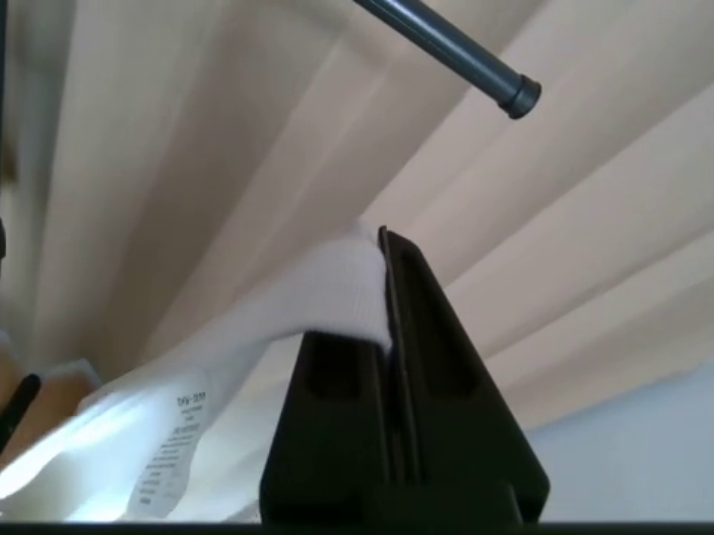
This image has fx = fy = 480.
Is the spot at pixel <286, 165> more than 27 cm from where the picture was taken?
Yes.

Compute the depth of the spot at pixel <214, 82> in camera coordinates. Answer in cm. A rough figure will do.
59 cm.

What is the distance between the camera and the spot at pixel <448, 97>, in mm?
554 mm.

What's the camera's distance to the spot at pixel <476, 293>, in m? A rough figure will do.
0.80 m.

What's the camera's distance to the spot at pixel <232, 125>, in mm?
619 mm.

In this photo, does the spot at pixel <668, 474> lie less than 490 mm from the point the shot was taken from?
No.

